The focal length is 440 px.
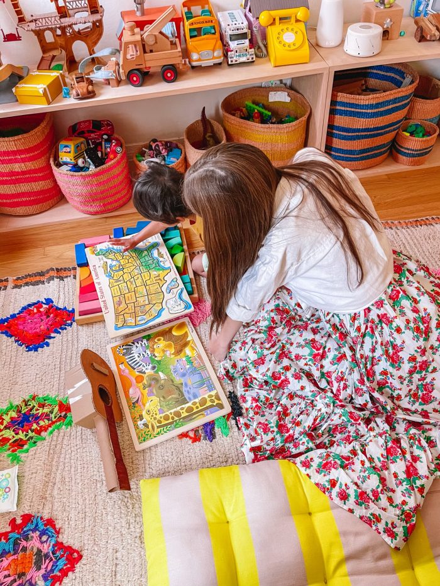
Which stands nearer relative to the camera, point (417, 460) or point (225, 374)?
point (417, 460)

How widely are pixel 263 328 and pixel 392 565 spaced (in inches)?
23.8

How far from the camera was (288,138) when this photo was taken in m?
1.64

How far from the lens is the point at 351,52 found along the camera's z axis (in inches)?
58.4

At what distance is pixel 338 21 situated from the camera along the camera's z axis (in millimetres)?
1492

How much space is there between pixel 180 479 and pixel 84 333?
1.97 feet

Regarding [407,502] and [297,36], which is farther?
[297,36]

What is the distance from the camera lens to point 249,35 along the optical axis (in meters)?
1.49

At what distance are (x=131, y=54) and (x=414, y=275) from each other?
3.56 ft

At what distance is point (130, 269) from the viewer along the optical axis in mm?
1458

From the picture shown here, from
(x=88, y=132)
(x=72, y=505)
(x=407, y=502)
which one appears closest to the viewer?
(x=407, y=502)

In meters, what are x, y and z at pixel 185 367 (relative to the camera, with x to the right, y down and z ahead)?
(-0.10, 0.22, 1.28)

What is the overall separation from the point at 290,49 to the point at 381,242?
85 cm

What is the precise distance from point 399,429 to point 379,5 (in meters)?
1.42

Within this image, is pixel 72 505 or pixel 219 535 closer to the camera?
pixel 219 535

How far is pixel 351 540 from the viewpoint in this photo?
35.3 inches

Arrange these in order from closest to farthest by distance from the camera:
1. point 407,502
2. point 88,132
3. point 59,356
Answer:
point 407,502
point 59,356
point 88,132

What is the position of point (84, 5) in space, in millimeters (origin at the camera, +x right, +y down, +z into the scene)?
(-439, -933, 1441)

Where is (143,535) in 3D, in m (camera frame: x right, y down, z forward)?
(-0.17, 0.56, 1.02)

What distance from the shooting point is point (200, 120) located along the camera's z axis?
5.76 feet

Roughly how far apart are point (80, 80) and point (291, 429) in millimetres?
1280

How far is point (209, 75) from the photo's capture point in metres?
1.50

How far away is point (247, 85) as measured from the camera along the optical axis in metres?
1.82
